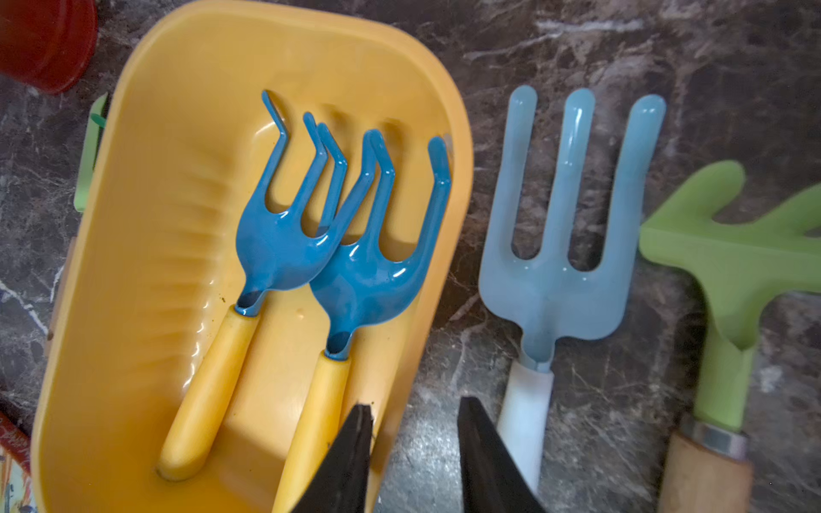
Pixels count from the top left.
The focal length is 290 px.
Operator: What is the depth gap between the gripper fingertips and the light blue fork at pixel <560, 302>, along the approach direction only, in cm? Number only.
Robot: 4.8
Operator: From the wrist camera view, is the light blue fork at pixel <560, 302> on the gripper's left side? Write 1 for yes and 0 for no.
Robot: 0
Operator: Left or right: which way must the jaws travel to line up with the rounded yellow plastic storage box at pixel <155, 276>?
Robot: left
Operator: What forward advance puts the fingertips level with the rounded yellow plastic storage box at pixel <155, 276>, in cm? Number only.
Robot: 6.6
